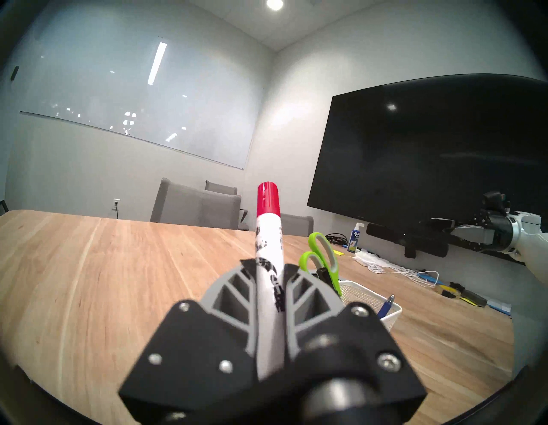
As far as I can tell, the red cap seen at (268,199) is 0.5 feet from the camera.
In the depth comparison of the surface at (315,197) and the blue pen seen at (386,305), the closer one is the blue pen seen at (386,305).
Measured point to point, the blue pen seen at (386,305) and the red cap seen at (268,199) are 0.8 feet apart.
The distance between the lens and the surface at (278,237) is 0.4 feet.
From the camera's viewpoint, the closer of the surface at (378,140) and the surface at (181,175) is the surface at (378,140).
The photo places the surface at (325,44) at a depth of 6.6 feet.
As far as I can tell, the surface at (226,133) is 8.7 feet from the camera.
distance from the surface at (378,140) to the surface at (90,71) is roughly 9.1 feet
